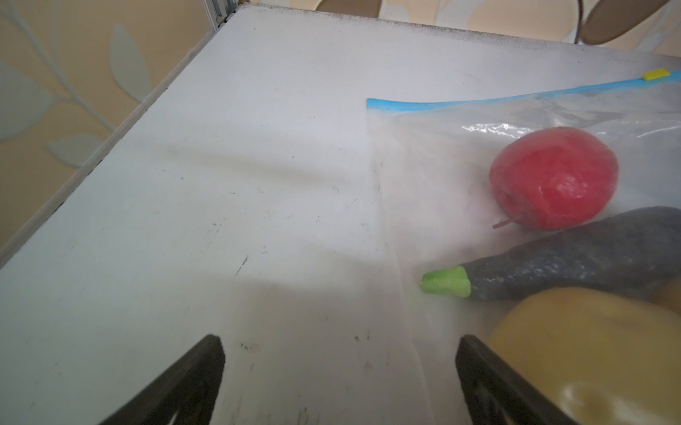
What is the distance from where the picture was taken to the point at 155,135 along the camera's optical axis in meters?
0.210

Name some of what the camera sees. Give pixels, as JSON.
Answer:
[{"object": "clear bag", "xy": [444, 143]}]

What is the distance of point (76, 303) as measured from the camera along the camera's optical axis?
0.142m

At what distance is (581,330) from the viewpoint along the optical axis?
0.322ft

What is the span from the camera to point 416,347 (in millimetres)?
133

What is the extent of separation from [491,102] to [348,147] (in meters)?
0.158

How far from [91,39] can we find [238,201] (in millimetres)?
235

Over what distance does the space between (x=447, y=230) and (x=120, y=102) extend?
0.364 m

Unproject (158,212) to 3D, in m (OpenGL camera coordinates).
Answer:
(-0.131, 0.000, -0.172)

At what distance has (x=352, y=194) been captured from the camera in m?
0.181

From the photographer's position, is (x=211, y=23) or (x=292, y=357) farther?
(x=211, y=23)

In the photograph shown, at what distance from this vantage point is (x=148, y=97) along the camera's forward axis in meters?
0.301

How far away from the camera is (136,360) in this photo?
0.128m

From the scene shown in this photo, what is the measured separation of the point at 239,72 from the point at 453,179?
0.793 ft

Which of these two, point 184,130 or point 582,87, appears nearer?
point 184,130

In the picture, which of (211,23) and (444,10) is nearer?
(444,10)

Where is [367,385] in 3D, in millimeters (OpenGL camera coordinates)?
(14, -84, -124)

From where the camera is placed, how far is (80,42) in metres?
0.228
